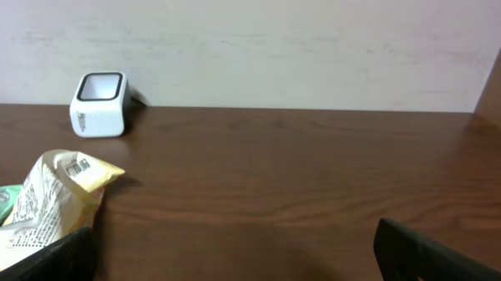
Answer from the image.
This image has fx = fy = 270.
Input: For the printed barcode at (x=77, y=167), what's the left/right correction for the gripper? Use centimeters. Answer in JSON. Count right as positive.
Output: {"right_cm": -18.1}
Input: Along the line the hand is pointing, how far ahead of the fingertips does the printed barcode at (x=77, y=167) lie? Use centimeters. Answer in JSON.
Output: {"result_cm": 20.6}
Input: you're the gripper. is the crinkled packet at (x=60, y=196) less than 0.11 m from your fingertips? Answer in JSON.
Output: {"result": false}
